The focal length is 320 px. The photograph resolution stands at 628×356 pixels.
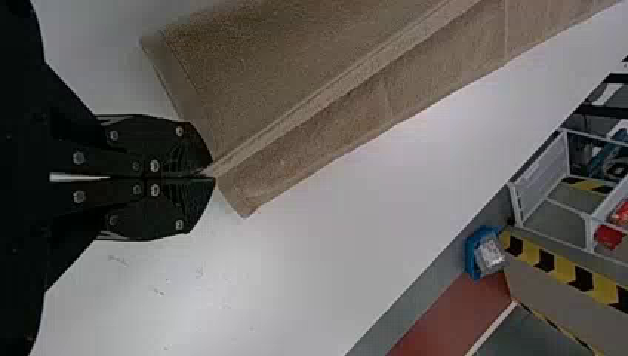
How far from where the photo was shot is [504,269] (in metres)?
2.348

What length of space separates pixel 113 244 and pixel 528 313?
11.451 ft

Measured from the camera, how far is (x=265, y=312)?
1.166 ft

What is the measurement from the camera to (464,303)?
7.321 feet

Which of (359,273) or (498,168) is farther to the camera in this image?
(498,168)

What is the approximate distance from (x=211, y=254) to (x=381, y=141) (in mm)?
213

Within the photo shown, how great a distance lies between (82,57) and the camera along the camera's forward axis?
21.3 cm

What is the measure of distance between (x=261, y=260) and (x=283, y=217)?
0.166ft

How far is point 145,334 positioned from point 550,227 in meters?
2.331

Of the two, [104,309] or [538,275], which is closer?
[104,309]

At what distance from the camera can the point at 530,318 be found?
9.568 ft

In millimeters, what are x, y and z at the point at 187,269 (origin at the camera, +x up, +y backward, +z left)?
(-85, -295, 121)

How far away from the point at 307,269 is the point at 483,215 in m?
1.909

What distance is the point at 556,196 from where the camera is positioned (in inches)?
83.29

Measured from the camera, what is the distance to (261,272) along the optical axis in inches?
13.24

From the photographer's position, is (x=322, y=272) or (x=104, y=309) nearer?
(x=104, y=309)

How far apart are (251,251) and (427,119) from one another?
9.91 inches

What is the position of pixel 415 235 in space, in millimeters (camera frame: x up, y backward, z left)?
(-80, -440, -133)

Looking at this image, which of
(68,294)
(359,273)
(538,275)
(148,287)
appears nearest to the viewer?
(68,294)

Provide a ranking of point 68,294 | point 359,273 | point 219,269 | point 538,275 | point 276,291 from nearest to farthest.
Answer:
point 68,294, point 219,269, point 276,291, point 359,273, point 538,275

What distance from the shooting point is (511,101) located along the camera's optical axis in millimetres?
453

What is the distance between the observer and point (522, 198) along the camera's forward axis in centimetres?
197.2

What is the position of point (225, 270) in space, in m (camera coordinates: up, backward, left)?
(-0.092, -0.315, 0.091)
